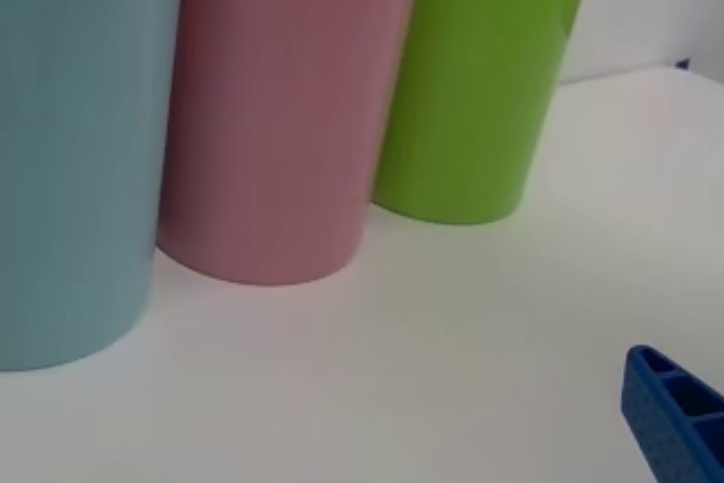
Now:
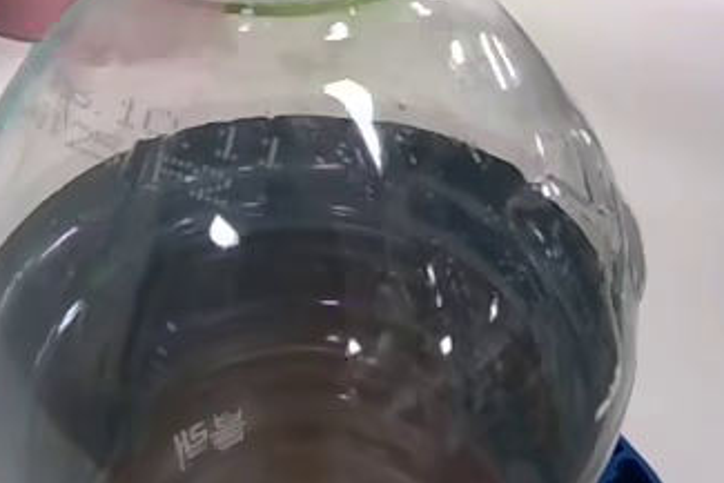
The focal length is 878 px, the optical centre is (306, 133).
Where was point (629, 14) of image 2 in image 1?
[719, 316]
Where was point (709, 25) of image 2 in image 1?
out of view
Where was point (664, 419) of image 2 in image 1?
out of view
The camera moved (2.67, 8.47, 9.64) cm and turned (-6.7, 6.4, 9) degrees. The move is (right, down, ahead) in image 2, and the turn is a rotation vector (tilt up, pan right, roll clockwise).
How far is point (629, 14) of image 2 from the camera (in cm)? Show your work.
In image 1: (719, 316)
Lens distortion: small
Without the rotation = (719, 316) rotated by (6.7, -6.4, -9) degrees = (615, 150)
Disparity in y = 150 - 14 = 136 px
Pixels from centre = 150 - 133 = 17 px
Depth = (focal length * move down - pixels from centre * move ahead) / disparity = (878 * 8.47 - 17 * 9.64) / 136 = (7436.66 - 163.88) / 136 = 7272.78 / 136 = 53.5 cm
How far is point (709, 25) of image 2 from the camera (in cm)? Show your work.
In image 1: out of view, so can't triangulate
Depth ~ 52.2 cm
